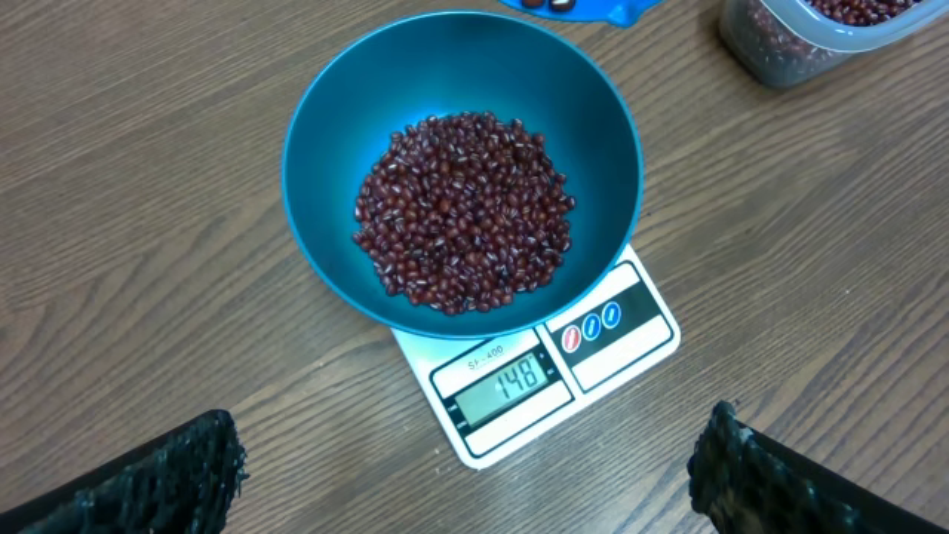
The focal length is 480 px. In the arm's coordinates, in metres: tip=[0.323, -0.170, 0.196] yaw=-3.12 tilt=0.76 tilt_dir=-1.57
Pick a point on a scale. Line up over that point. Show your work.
Scale: at (506, 384)
Going straight down, the gripper lands at: (464, 425)
Gap right in the image ≈ 0.023 m
Gap up in the image ≈ 0.022 m
Image right, in the arm's axes = (cos(yaw), sin(yaw)) = (cos(-3.12), sin(-3.12)) = (-1.000, -0.022)
Image up, in the arm's axes = (-sin(yaw), cos(yaw)) = (0.022, -1.000)
Move = gap right × image right + gap up × image up = 0.023 × (-1.000, -0.022) + 0.022 × (0.022, -1.000) = (-0.023, -0.023) m
Target = tip + move = (0.323, -0.170) + (-0.023, -0.023) = (0.300, -0.193) m
Distance to move = √((-0.023)² + (-0.023)²) = 0.033 m
Lined up before moving (within 0.02 m)? 0.033 ≥ 0.02, so no
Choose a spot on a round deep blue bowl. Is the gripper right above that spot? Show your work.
Round deep blue bowl: at (450, 61)
Going straight down, the gripper lands at: (464, 425)
Gap right in the image ≈ -0.013 m
Gap up in the image ≈ 0.196 m
Image right, in the arm's axes = (cos(yaw), sin(yaw)) = (cos(-3.12), sin(-3.12)) = (-1.000, -0.022)
Image up, in the arm's axes = (-sin(yaw), cos(yaw)) = (0.022, -1.000)
Move = gap right × image right + gap up × image up = -0.013 × (-1.000, -0.022) + 0.196 × (0.022, -1.000) = (0.017, -0.196) m
Target = tip + move = (0.323, -0.170) + (0.017, -0.196) = (0.340, -0.366) m
Distance to move = √(0.017² + (-0.196)²) = 0.197 m
Lined up (within 0.02 m)? 0.197 ≥ 0.02, so no
